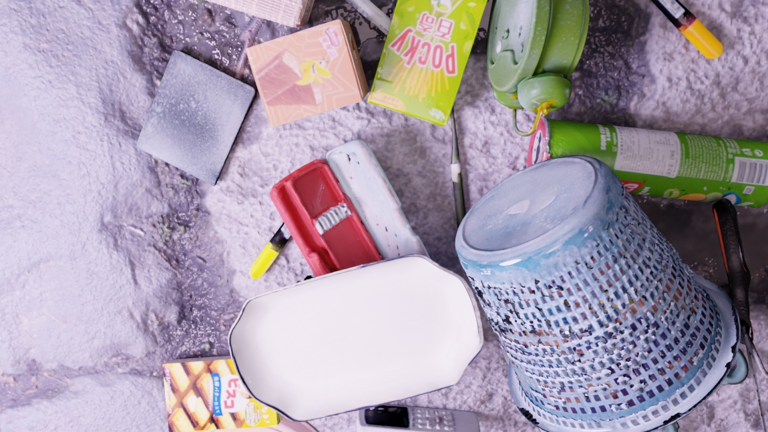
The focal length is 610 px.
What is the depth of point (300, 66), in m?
0.57
